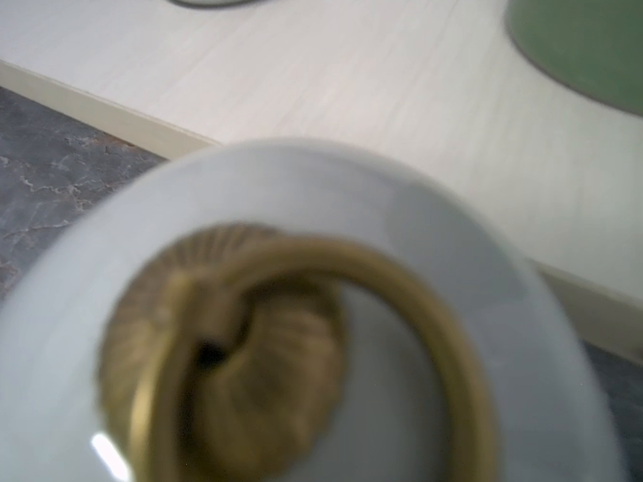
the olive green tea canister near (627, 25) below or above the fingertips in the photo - above
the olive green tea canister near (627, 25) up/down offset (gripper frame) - up 9.4 cm
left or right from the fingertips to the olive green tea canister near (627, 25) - right
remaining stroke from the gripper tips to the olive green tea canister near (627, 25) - 1.1 cm
